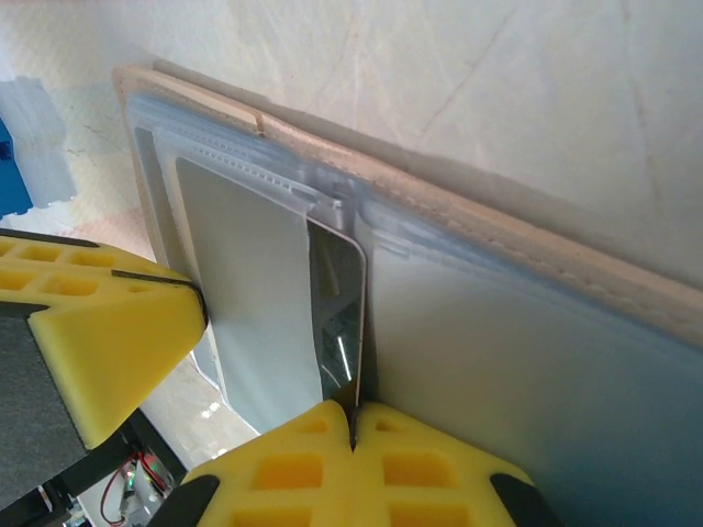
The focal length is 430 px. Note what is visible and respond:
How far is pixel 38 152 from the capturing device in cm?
23.5

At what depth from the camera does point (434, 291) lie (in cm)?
6.9

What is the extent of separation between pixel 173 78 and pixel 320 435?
85mm

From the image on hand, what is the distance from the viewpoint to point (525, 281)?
0.058 m

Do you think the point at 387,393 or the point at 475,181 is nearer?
the point at 475,181

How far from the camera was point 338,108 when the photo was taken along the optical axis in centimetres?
6.9

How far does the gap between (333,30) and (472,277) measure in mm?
42

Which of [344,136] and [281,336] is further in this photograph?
[281,336]

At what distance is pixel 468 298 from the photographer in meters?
0.065

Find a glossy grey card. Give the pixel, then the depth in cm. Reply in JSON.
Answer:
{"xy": [335, 318], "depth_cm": 8.7}

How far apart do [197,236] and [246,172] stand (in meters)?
0.036

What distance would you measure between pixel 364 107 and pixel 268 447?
0.057 metres

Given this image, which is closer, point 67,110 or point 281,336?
point 281,336

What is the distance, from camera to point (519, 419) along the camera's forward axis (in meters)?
0.068

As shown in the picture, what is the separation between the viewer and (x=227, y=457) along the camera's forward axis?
0.068 meters

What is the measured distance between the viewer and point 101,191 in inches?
7.14

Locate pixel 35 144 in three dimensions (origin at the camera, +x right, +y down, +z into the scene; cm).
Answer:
(-17.0, -6.6, 23.4)

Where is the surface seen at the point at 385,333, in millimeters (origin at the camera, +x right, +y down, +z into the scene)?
(7, 13, 80)
